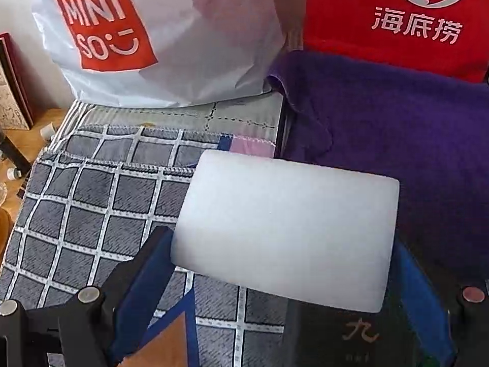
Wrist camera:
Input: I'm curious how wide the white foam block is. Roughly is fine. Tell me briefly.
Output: Maybe 0.05 m.
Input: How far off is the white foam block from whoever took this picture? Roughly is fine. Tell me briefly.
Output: Approximately 0.11 m.
